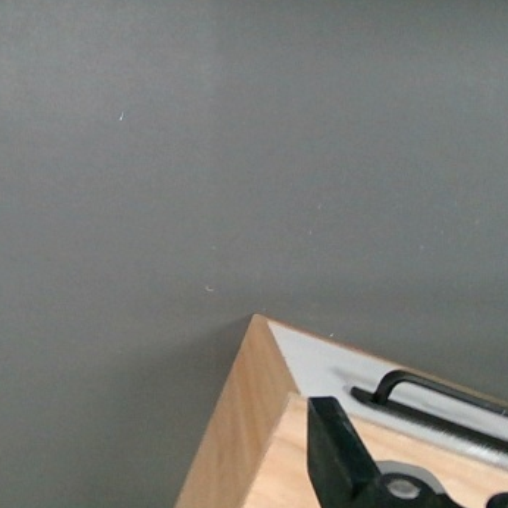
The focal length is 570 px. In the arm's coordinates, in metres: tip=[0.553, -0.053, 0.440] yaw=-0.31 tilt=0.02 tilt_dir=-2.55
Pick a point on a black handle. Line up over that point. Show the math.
Black handle: at (378, 398)
Where the gripper would land: (175, 235)
Error right in the picture ≈ 0.167 m
Error up in the picture ≈ -0.117 m
Picture right, in the arm's axes = (cos(yaw), sin(yaw)) = (cos(-0.31), sin(-0.31)) = (0.952, -0.305)
Picture up, in the arm's axes = (-sin(yaw), cos(yaw)) = (0.305, 0.952)
Move = error right * picture right + error up * picture up = 0.167 * (0.952, -0.305) + (-0.117) * (0.305, 0.952) = (0.123, -0.162) m
New position = tip + move = (0.553, -0.053) + (0.123, -0.162) = (0.676, -0.215) m
Length of the move = sqrt(0.123^2 + (-0.162)^2) = 0.203 m
Lined up already (within 0.02 m)? 0.203 >= 0.02, so no
